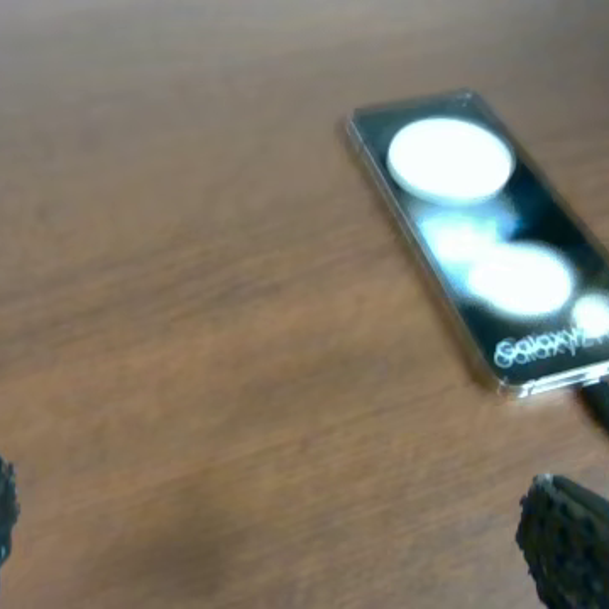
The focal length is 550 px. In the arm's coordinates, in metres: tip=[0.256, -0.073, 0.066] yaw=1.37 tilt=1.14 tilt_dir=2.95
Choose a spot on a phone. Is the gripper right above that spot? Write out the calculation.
Phone: pixel (562, 327)
Where the gripper would land: (284, 594)
Error right in the picture: about 0.104 m
Error up in the picture: about 0.087 m
Picture right, in the arm's axes = (cos(yaw), sin(yaw)) = (cos(1.37), sin(1.37)) = (0.199, 0.980)
Picture up, in the arm's axes = (-sin(yaw), cos(yaw)) = (-0.980, 0.199)
Move = error right * picture right + error up * picture up = 0.104 * (0.199, 0.980) + 0.087 * (-0.980, 0.199) = (-0.065, 0.119) m
Target = tip + move = (0.256, -0.073) + (-0.065, 0.119) = (0.191, 0.046) m
Length of the move = sqrt((-0.065)^2 + 0.119^2) = 0.136 m
Lined up (within 0.02 m)? 0.136 >= 0.02, so no
